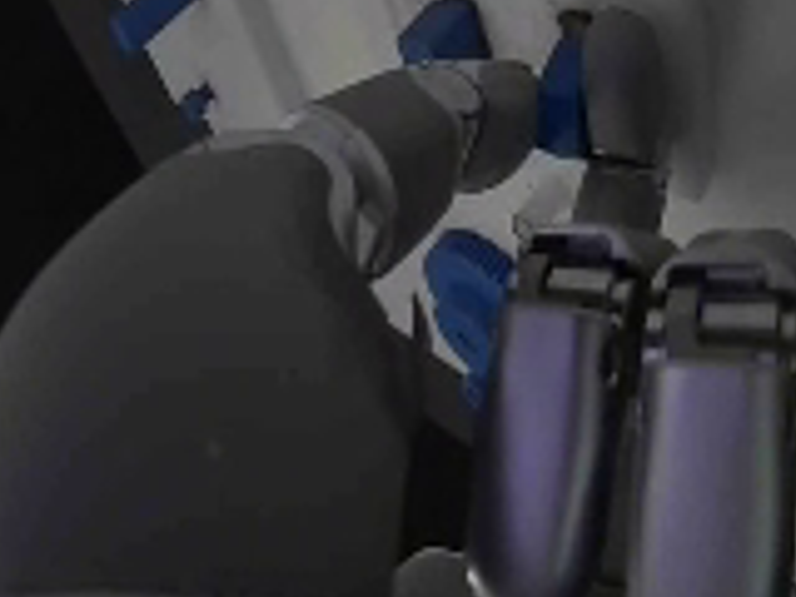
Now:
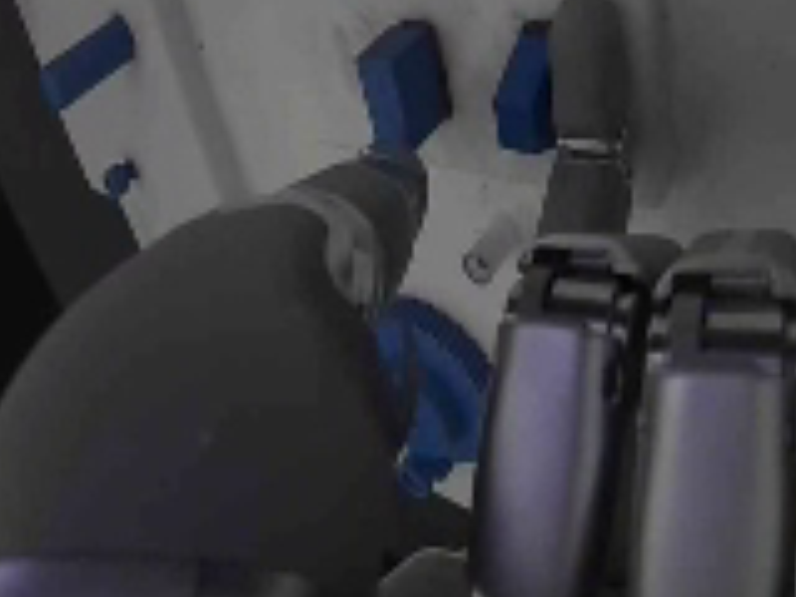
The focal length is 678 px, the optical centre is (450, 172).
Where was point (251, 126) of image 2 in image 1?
[316, 67]
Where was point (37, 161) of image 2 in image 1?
[128, 76]
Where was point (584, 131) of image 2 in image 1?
[617, 145]
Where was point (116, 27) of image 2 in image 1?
out of view
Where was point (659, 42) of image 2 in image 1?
[698, 45]
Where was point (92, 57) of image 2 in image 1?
out of view
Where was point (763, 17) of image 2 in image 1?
out of view
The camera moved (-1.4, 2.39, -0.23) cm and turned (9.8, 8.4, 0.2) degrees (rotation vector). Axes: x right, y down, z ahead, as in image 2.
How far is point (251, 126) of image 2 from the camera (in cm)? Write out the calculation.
Match in image 1: (316, 67)
Lens distortion: too large to triangulate
Depth ≈ 24.7 cm
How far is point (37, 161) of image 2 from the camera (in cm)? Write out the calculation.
Match in image 1: (128, 76)
Lens distortion: too large to triangulate
Depth ≈ 47.5 cm
